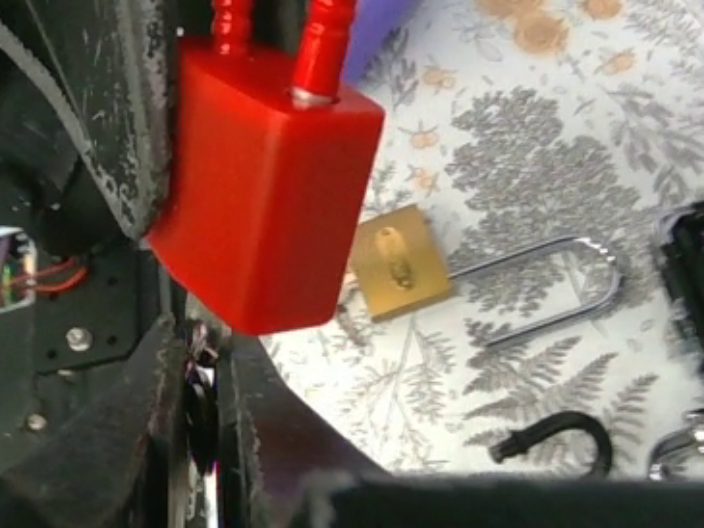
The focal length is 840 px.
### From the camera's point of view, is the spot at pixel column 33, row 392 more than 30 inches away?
No.

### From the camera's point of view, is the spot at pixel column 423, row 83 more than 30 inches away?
No.

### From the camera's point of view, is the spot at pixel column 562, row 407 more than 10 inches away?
Yes.

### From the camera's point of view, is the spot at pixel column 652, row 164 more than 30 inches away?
No.

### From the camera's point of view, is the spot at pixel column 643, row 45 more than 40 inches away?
No.

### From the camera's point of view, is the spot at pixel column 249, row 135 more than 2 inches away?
Yes.

